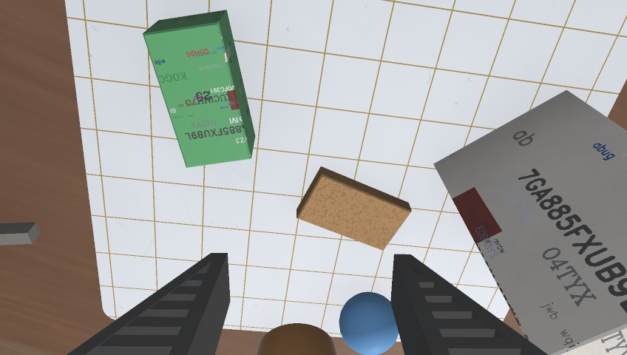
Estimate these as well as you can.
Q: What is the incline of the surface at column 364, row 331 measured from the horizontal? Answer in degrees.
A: 37°
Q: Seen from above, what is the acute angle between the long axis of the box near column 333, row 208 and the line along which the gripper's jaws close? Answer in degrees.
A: 26°
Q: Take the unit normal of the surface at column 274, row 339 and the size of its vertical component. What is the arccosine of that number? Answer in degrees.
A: 82°
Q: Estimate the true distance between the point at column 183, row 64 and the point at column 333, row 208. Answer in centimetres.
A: 11.5 centimetres
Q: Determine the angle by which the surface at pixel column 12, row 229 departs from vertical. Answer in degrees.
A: 1°
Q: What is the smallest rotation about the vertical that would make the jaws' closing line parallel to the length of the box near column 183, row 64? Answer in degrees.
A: 82°
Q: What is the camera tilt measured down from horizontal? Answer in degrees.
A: 59°
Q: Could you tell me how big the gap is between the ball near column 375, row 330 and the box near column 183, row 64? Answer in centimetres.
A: 12.5 centimetres
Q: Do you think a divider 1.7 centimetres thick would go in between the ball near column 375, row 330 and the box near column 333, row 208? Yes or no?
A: yes
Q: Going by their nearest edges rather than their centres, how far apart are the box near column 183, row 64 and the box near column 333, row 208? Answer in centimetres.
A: 4.1 centimetres
